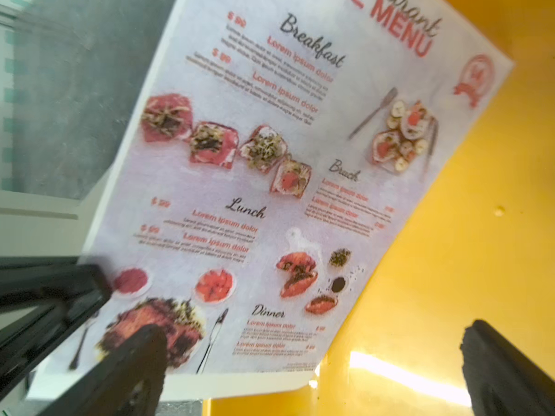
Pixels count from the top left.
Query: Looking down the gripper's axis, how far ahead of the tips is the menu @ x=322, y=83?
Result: 7.4 centimeters in the pointing direction.
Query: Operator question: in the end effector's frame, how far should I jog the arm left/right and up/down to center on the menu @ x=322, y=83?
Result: The gripper should go 0.3 centimeters right and 6.0 centimeters up.
